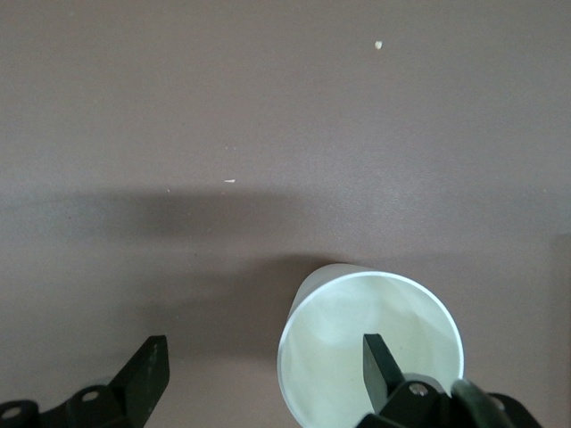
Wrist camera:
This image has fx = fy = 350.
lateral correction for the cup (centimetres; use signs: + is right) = 4.7
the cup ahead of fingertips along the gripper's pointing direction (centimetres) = 5.3
